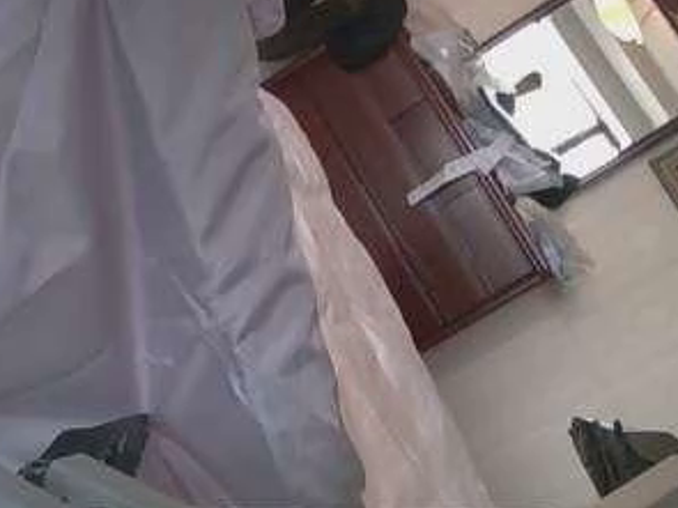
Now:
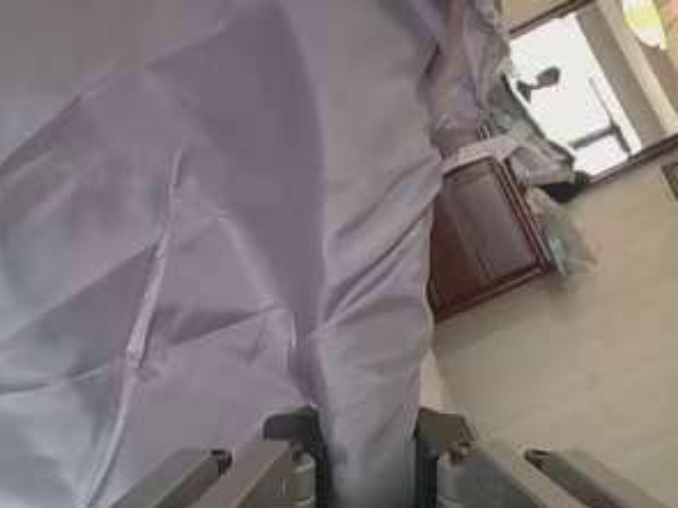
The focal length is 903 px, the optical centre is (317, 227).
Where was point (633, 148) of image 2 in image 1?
[622, 144]
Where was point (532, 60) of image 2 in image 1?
[510, 68]
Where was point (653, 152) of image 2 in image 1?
[640, 148]
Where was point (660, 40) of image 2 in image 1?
[636, 35]
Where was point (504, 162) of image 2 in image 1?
[490, 174]
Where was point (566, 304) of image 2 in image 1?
[567, 310]
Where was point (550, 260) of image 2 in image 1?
[546, 268]
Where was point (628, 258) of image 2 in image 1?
[625, 256]
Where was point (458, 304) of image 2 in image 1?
[460, 321]
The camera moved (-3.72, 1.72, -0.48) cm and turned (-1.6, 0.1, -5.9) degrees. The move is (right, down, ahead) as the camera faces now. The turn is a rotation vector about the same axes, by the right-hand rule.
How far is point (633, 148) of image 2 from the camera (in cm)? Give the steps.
In image 1: (622, 144)
Lens distortion: small
With the camera's turn undone = (622, 144) rotated by (1.6, -0.1, 5.9) degrees = (629, 150)
Parallax in x = 629 − 633 = -4 px, too small to triangulate
Estimated depth ≈ 346.7 cm
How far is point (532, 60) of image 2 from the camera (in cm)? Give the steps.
In image 1: (510, 68)
Lens distortion: small
With the camera's turn undone = (510, 68) rotated by (1.6, -0.1, 5.9) degrees = (526, 63)
Parallax in x = 526 − 532 = -6 px, too small to triangulate
Estimated depth ≈ 358.0 cm
